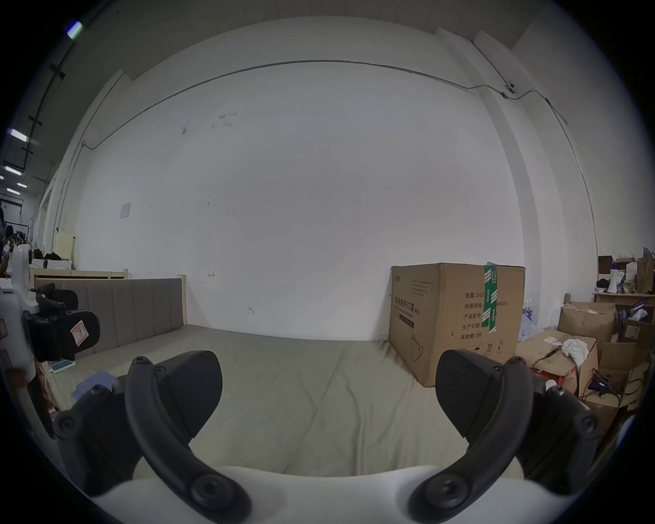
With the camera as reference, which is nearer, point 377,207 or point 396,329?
point 396,329

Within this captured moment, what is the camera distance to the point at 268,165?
1.283 m

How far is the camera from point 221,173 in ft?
4.220

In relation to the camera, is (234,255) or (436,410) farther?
(234,255)

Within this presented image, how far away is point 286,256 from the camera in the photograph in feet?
4.092

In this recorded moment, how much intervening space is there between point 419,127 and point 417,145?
0.230 m

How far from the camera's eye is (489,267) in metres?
0.611

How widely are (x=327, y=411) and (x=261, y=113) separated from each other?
6.728 ft

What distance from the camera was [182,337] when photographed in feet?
3.045

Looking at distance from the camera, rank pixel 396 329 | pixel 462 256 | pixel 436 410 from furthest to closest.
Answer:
pixel 462 256 > pixel 396 329 > pixel 436 410

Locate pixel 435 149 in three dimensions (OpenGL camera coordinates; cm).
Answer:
(89.3, 93.3, -126.2)

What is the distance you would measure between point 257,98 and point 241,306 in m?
1.874

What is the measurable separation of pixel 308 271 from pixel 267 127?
1.230 m

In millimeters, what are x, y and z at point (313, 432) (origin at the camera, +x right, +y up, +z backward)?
(-38, -463, -395)

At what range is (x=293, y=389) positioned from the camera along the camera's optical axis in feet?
1.998

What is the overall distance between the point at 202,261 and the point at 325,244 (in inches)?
36.33

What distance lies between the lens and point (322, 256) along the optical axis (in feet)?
4.085

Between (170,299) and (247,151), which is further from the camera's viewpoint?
(247,151)

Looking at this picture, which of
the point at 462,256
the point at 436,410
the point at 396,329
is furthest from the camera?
the point at 462,256

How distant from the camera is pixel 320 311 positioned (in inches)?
48.26

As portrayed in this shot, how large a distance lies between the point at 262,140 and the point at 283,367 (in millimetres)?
1571

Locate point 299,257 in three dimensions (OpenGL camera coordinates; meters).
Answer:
(-0.179, 0.032, -1.246)

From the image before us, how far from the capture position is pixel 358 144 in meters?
1.282
